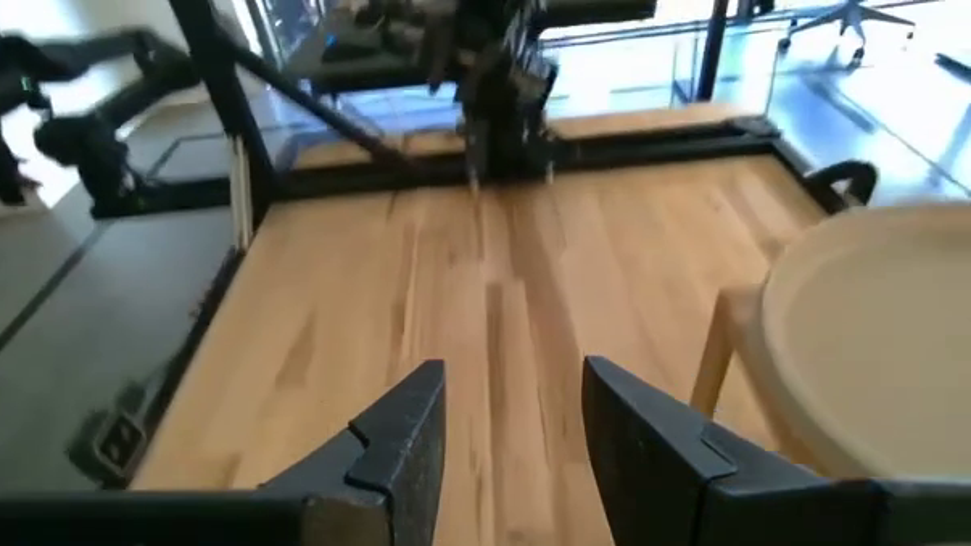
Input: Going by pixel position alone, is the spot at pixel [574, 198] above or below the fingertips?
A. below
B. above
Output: B
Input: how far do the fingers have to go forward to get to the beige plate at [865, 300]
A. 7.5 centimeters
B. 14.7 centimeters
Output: B
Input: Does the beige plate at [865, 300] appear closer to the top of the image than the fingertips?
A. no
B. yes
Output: B
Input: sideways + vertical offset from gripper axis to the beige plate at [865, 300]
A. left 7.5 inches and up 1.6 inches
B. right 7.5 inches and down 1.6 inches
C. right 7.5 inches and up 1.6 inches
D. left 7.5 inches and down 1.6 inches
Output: B
